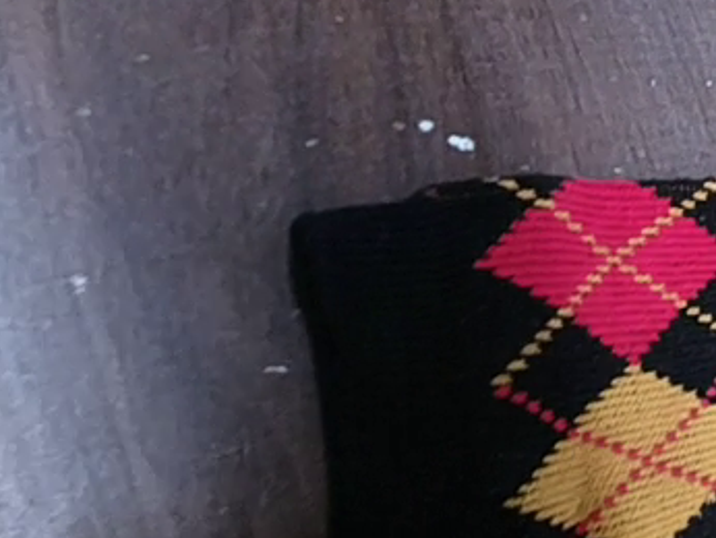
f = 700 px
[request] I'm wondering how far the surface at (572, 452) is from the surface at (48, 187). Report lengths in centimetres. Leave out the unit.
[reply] 9.6
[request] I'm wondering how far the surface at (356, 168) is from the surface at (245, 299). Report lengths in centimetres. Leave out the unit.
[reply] 2.9
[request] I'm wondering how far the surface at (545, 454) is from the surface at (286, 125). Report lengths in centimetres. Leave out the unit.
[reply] 7.0
